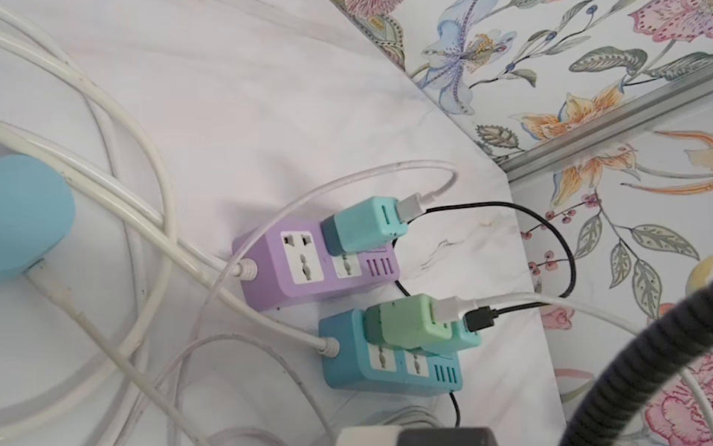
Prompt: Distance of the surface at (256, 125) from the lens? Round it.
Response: 15 inches

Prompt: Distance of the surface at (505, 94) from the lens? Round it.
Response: 33 inches

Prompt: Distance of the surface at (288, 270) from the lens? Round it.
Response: 12 inches

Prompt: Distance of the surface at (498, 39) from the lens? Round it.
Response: 29 inches

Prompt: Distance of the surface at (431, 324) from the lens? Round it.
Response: 13 inches

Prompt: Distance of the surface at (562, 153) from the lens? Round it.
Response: 38 inches

